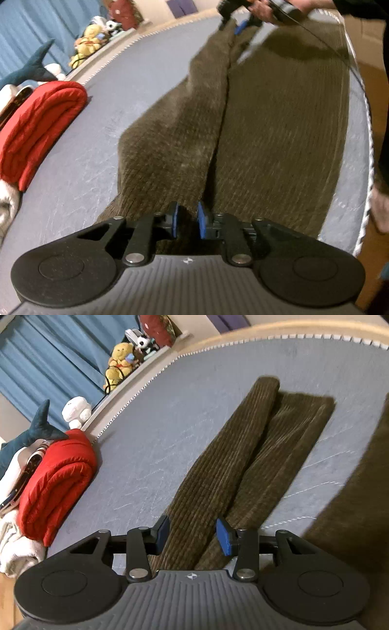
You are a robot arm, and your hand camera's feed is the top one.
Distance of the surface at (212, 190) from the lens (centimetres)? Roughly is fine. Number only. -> 19
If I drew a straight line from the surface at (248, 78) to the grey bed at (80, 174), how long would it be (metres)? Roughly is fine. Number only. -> 0.40
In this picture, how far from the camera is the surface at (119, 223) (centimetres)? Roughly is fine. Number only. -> 9
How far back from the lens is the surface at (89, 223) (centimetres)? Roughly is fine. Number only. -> 26
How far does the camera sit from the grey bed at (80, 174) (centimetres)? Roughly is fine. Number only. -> 36
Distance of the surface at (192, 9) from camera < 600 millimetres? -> no
